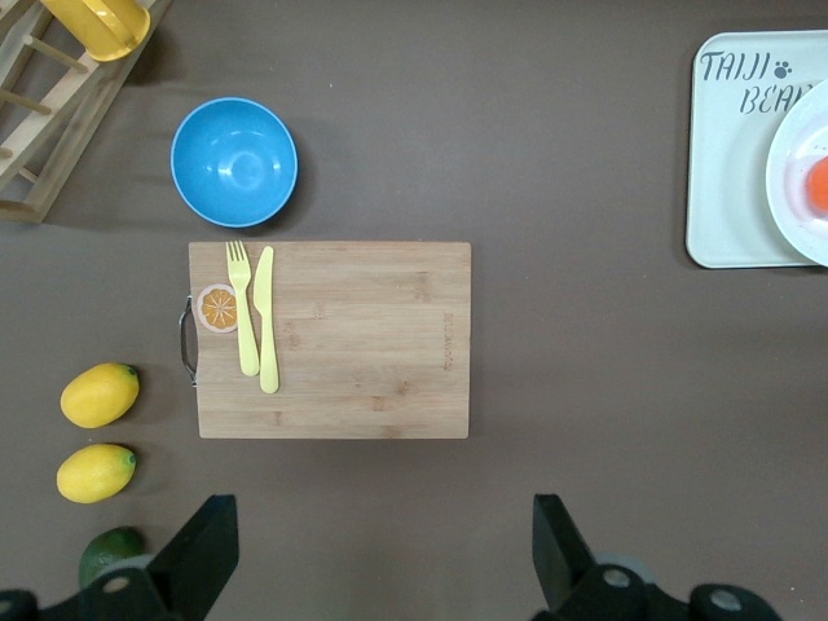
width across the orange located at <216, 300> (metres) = 0.047
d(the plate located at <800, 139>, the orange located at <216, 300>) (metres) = 0.708
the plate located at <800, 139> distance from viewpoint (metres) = 0.583
